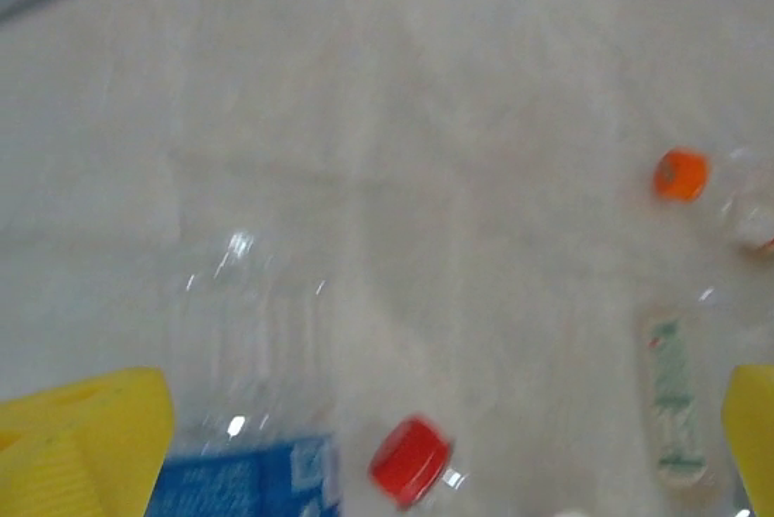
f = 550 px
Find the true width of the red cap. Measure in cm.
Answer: My estimate is 2.9 centimeters.
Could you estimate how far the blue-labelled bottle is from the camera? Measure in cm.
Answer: About 20.6 centimeters from the camera.
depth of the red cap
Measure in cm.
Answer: I'd say 20.2 centimeters.
